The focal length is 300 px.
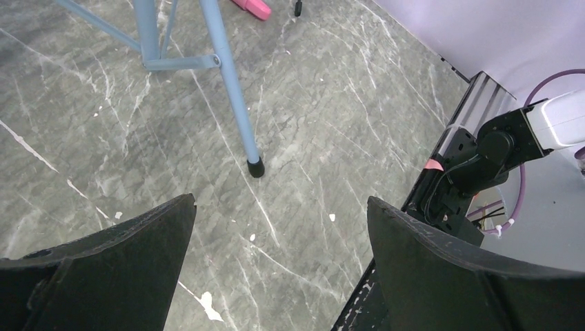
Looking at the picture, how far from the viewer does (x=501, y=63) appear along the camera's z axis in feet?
1.934

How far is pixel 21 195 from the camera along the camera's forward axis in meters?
0.286

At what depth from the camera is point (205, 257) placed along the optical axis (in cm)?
31.8

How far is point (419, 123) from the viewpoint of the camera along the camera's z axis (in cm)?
50.2

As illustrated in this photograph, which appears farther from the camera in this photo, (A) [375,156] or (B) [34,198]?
(A) [375,156]

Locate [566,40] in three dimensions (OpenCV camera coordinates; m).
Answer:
(0.472, -0.218, 0.507)

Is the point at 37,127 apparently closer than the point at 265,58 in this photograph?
Yes

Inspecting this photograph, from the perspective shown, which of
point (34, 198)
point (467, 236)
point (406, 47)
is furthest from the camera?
point (406, 47)

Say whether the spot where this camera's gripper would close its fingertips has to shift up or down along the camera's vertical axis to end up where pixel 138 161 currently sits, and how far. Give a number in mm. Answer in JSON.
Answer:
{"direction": "up", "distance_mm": 25}

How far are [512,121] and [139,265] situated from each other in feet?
1.359

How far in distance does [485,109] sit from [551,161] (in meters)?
0.166

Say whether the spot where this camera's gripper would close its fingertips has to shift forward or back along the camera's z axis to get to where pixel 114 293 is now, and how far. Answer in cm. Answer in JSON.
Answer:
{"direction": "back", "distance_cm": 6.7}

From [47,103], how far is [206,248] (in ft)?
0.783

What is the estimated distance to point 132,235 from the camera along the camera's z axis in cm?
9.2

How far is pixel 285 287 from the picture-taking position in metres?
0.333

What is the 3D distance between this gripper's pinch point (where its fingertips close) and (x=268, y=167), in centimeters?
23.4

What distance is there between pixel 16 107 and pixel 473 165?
556mm

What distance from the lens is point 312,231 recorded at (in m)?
0.368

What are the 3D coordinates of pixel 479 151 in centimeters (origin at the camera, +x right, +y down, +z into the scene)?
(24.4, -2.1, 38.3)

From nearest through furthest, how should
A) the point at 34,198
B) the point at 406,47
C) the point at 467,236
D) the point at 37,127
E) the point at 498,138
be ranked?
the point at 34,198
the point at 37,127
the point at 498,138
the point at 467,236
the point at 406,47

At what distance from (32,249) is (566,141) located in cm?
54.7

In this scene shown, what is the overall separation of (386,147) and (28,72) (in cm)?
46.5

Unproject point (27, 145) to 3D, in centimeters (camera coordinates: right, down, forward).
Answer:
(-27.3, -2.3, 30.4)

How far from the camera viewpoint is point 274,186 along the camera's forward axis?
1.226 ft

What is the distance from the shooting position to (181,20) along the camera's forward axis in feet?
1.399

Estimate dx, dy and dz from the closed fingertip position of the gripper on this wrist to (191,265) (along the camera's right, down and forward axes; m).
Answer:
(-0.099, 0.086, 0.161)

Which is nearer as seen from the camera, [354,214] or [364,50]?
[354,214]
